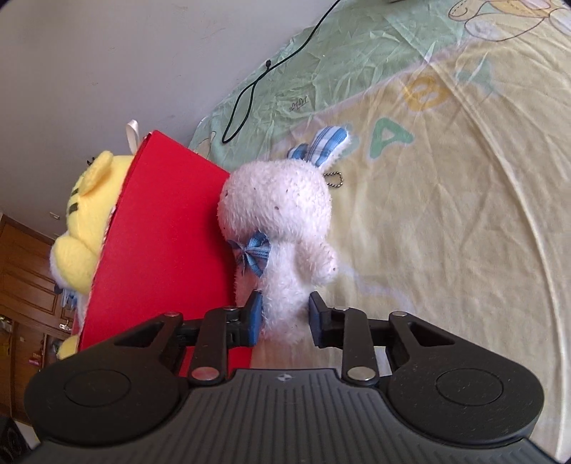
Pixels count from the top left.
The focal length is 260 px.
Q: Looking at this photo, is the spot at (216, 86) or the spot at (65, 250) farther from where the picture was taken?
A: the spot at (216, 86)
Q: Please estimate how far the spot at (188, 315) lies from the spot at (476, 62).
A: 11.3 in
Q: Which is closer: the spot at (400, 193), the spot at (450, 166)?
A: the spot at (450, 166)
Q: Checking: how far is the spot at (476, 62) from my camera right now?
A: 5.3 in
Q: Let me know the depth of the spot at (188, 315).
A: 6.7 in
Q: Depth of the spot at (307, 85) from the viewer?
A: 11.9 in
